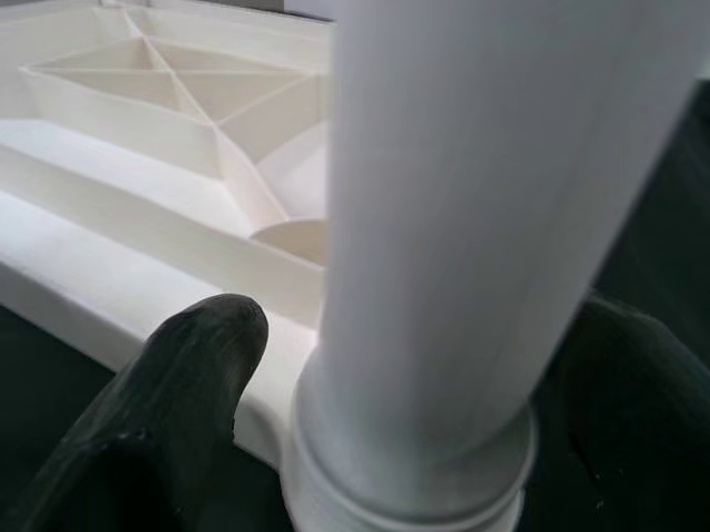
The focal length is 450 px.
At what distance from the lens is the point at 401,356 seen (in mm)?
62

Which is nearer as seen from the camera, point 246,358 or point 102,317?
point 246,358

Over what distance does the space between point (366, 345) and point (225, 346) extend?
24 millimetres

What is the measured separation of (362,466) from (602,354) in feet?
0.143

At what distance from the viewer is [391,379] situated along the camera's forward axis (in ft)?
0.214

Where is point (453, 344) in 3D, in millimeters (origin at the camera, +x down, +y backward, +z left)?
(11, -60, -13)

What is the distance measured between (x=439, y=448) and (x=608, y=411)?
0.026 metres

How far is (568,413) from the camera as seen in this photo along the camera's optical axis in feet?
0.239

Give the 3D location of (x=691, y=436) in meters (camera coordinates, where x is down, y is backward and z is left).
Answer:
(0.022, -0.057, -0.043)

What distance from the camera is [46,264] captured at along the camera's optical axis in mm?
142

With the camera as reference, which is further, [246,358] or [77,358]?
[77,358]

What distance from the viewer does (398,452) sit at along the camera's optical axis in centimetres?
7.3

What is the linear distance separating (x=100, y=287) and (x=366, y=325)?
0.348ft

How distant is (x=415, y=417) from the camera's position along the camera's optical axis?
0.223ft

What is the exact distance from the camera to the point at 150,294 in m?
0.135

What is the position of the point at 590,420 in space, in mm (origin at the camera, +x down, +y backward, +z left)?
(25, -71, -37)

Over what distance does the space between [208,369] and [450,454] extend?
0.042 meters

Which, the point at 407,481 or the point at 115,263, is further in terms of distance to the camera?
the point at 115,263

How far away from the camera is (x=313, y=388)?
8.6 cm

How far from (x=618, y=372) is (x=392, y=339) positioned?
36 mm

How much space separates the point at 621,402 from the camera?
67 millimetres
